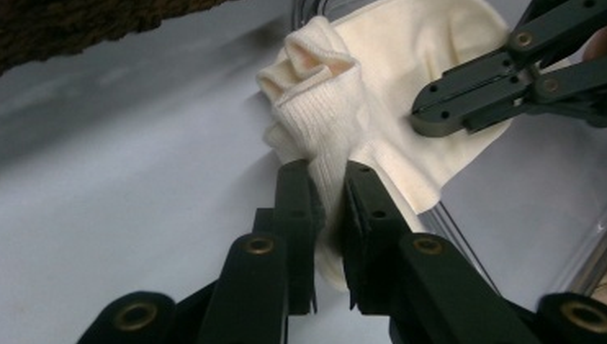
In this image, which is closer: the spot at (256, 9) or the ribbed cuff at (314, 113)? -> ribbed cuff at (314, 113)
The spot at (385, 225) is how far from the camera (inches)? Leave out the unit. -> 2.8
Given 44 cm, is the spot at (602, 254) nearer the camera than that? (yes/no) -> yes
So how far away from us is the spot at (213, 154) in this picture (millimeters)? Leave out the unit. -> 131
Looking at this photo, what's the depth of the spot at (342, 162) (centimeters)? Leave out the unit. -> 9.5
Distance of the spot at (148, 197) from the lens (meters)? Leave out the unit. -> 0.118
